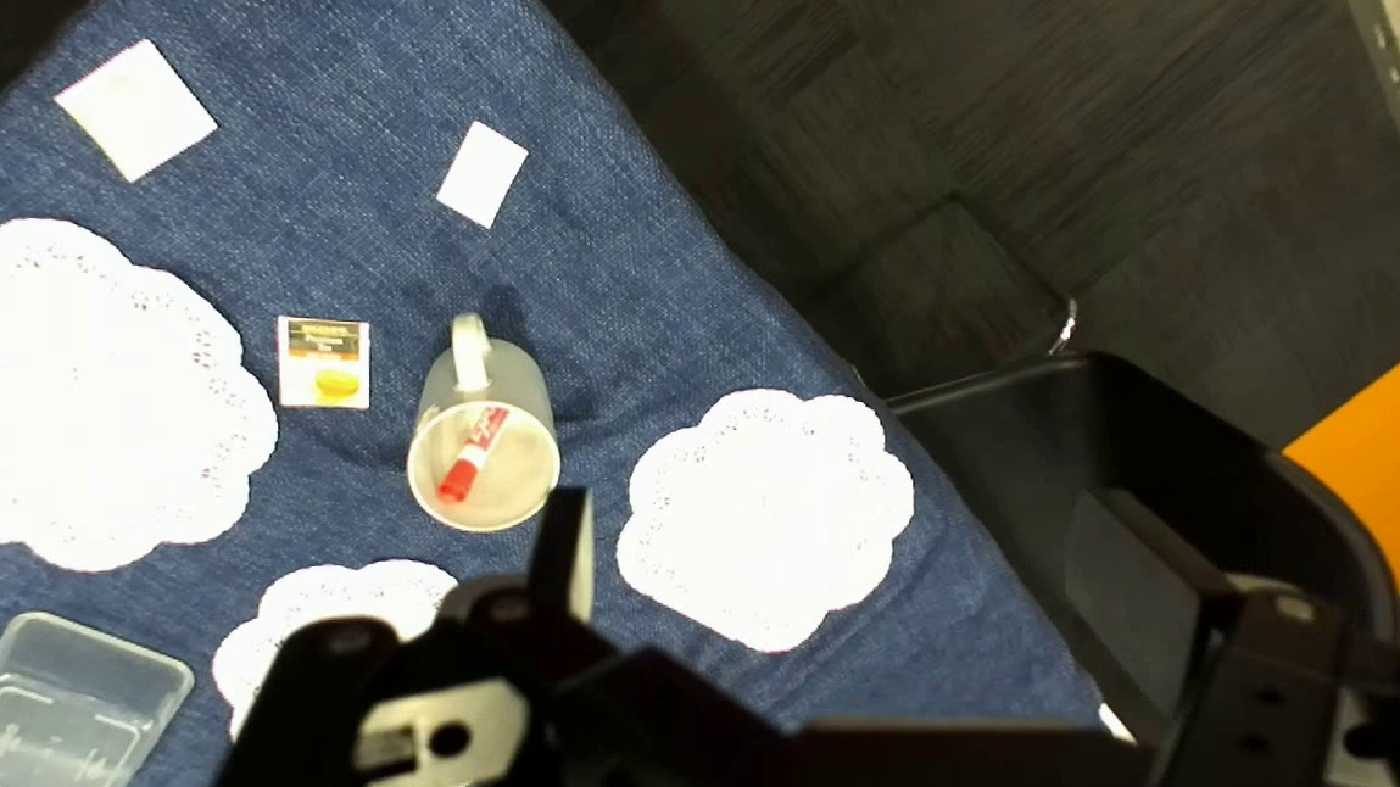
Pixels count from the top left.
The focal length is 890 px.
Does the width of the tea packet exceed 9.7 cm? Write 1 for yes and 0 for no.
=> 0
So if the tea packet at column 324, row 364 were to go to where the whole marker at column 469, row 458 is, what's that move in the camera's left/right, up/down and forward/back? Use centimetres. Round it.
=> right: 12 / down: 6 / back: 8
